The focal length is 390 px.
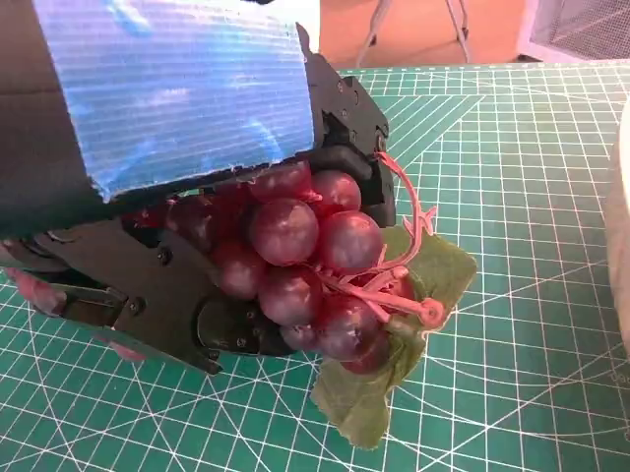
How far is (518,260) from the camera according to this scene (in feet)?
0.511

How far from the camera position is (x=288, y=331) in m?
0.112

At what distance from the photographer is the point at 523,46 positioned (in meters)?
1.900

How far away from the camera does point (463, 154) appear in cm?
20.5

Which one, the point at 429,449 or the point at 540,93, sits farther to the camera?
the point at 540,93

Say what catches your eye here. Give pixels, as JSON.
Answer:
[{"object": "grapes", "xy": [306, 266]}]

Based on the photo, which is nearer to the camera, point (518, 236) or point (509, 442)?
point (509, 442)

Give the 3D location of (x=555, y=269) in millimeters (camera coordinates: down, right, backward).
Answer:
(12, 95, -150)

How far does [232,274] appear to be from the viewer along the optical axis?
0.315 ft

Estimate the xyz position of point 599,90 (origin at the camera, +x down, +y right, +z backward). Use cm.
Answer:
(-8.8, 17.0, -22.7)

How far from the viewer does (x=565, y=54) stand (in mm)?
1744

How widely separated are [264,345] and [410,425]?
0.176 ft

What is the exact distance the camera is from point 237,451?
0.123m

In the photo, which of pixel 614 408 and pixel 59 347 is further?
pixel 59 347

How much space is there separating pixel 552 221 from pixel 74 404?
20.7 centimetres

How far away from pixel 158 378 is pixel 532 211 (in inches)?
6.75

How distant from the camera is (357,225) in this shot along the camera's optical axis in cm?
10.3

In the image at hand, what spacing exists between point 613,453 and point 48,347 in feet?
0.669
